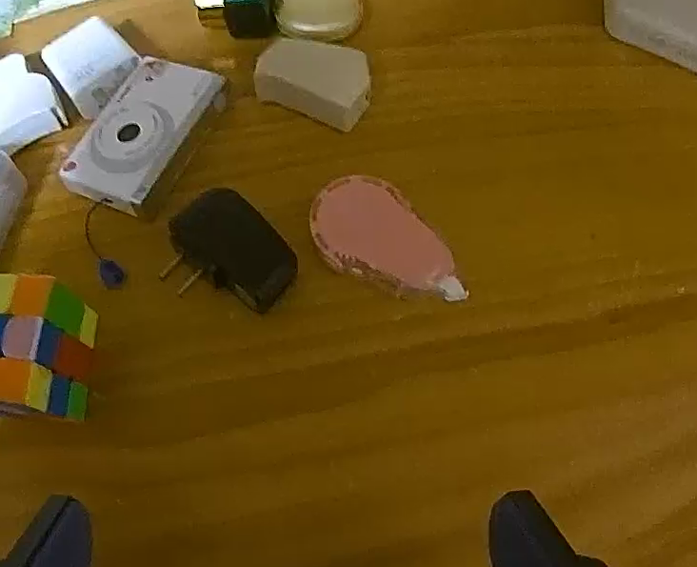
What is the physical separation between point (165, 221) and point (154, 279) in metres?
0.032

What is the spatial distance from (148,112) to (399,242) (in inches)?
5.63

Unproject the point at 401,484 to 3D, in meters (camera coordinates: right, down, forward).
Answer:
(0.023, 0.084, 0.237)

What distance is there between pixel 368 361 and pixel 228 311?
68 millimetres

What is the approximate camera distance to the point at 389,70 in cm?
32.3

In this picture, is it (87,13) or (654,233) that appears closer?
(654,233)

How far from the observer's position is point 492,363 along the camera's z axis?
0.258m

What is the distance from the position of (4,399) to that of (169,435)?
76mm

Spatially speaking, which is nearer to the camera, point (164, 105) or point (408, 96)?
point (164, 105)

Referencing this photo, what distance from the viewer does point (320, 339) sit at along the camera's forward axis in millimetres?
261

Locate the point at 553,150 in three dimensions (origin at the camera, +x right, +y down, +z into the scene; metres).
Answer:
(0.113, -0.074, 0.304)

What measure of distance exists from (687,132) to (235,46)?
0.281 m

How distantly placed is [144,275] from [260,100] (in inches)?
4.54

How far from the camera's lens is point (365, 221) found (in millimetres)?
266

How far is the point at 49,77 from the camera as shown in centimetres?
32.3

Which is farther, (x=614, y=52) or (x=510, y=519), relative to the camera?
(x=614, y=52)

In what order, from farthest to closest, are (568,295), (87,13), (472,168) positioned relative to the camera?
(87,13) → (472,168) → (568,295)

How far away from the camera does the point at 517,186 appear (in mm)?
294

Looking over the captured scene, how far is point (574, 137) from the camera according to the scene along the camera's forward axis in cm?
30.8

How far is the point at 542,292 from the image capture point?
27.2cm

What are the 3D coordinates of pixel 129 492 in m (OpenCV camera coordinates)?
(-0.095, 0.090, 0.232)

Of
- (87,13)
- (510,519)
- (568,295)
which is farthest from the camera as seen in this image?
(87,13)

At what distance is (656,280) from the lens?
0.276m
